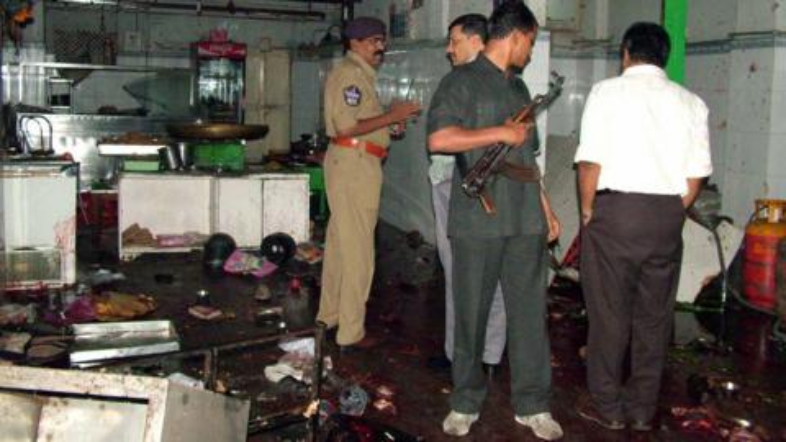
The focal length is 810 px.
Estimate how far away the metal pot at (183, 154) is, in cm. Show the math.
Edges: (183, 141), (187, 169)
Actual size ~ 32.3 cm
Size in the image = sqrt((187 - 183)**2 + (169 - 141)**2) = 28 px
Distance = focal length * actual size / size in the image = 810 * 32.3 / 28 = 934.4 cm
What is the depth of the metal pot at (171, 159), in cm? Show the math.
Edges: (167, 144), (179, 170)
Actual size ~ 32.5 cm
Size in the image = sqrt((179 - 167)**2 + (170 - 144)**2) = 29 px
Distance = focal length * actual size / size in the image = 810 * 32.5 / 29 = 907.8 cm
